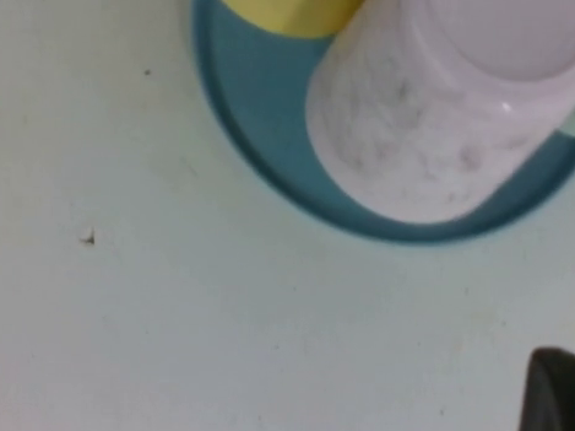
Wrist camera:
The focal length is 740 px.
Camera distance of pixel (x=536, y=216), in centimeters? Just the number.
33.8
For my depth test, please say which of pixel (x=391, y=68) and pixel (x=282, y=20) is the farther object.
pixel (x=282, y=20)
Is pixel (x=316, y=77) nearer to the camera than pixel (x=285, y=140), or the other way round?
pixel (x=316, y=77)
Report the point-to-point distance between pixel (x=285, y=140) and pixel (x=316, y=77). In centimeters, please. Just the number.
6.0
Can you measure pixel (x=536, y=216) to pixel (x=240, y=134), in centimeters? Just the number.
13.9
